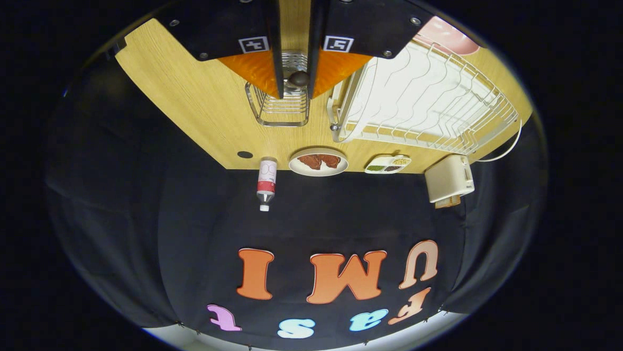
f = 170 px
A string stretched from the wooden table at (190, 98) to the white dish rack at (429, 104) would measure 47.4 cm.
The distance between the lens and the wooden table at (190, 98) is 24.7 cm.
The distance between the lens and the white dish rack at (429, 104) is 25.7 cm.
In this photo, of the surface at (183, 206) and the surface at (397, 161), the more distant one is the surface at (183, 206).
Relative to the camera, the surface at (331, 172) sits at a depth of 62.6 cm.
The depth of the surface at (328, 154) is 49.3 cm.
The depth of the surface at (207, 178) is 68.3 cm.
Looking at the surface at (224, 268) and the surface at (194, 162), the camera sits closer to the surface at (224, 268).
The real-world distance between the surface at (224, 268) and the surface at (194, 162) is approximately 57.7 cm.
